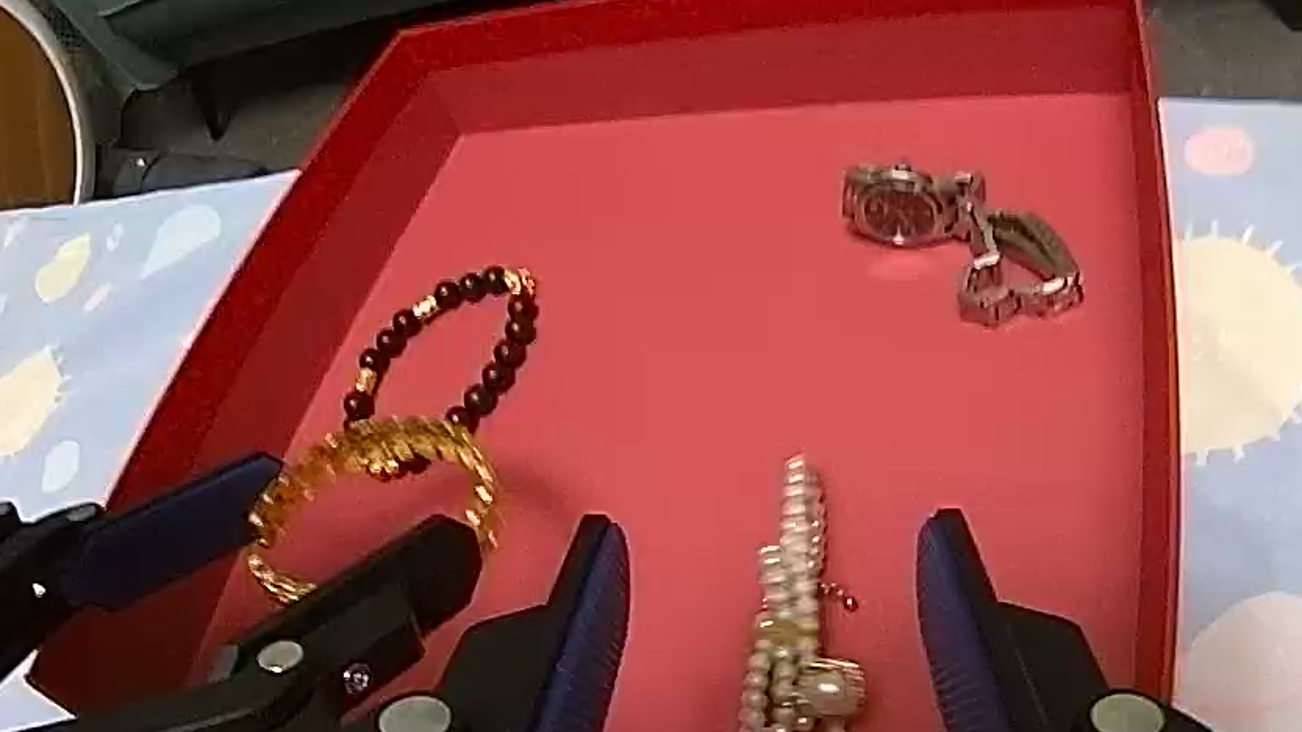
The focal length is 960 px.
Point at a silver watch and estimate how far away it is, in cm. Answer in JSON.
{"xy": [955, 219], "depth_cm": 23.9}
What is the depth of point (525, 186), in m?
0.308
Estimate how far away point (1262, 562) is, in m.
0.167
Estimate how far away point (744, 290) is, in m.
0.254
